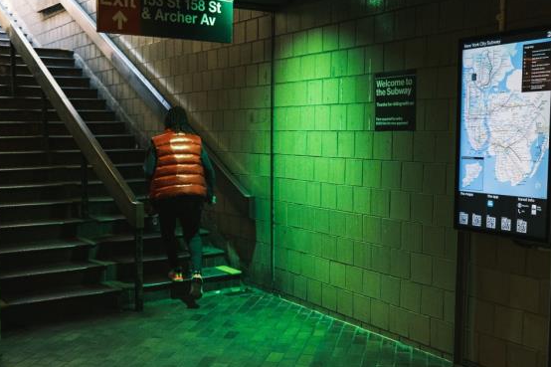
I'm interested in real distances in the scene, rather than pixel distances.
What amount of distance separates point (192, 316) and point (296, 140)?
2013mm

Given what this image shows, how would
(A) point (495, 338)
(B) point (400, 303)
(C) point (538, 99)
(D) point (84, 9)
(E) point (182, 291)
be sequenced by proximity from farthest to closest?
(D) point (84, 9) > (E) point (182, 291) > (B) point (400, 303) > (A) point (495, 338) > (C) point (538, 99)

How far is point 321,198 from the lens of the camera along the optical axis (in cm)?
597

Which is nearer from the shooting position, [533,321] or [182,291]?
[533,321]

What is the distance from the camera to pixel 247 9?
6475 millimetres

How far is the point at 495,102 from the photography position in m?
3.93

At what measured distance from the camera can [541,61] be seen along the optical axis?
11.9 ft

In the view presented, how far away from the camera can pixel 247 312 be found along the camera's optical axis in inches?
233

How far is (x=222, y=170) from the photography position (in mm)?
7089

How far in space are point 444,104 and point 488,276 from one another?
4.27 ft

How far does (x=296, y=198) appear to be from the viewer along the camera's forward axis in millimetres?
6322

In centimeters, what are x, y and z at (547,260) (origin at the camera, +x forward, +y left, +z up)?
(396, -173, -49)

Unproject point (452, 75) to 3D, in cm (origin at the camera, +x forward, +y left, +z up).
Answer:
(459, -131, 80)

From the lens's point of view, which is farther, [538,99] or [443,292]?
[443,292]

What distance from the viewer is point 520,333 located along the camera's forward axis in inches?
164

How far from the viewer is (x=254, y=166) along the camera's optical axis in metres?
6.90

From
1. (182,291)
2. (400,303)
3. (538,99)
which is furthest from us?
(182,291)

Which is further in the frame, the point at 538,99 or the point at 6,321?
the point at 6,321

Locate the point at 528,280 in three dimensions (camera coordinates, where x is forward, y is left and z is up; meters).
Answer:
(4.09, -1.67, -0.64)

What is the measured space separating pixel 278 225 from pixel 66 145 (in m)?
3.31

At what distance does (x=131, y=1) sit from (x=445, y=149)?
9.41 ft

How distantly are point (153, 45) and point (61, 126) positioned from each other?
1.69m

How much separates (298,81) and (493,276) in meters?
2.80
